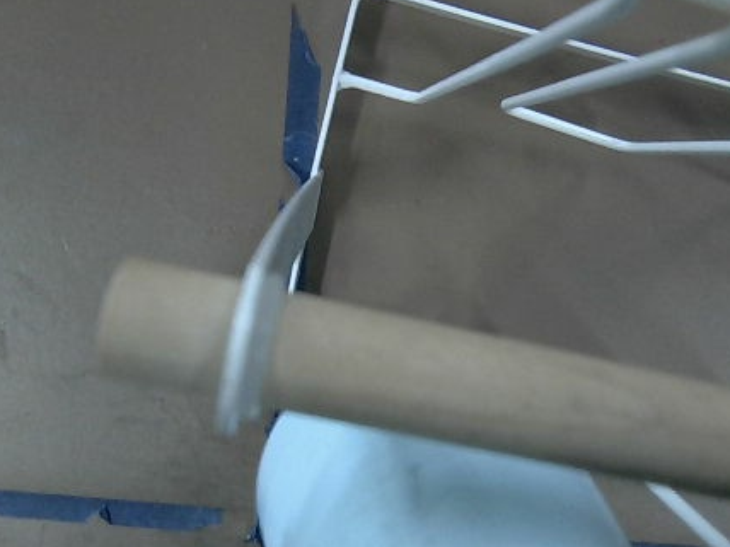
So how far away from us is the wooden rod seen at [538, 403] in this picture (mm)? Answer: 83 millimeters
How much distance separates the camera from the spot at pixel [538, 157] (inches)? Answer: 9.9 inches
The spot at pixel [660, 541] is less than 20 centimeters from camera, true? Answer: no
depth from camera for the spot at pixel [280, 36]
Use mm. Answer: 247 millimeters
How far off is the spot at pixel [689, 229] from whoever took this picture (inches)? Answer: 10.1 inches
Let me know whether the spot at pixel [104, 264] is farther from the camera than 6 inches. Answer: yes
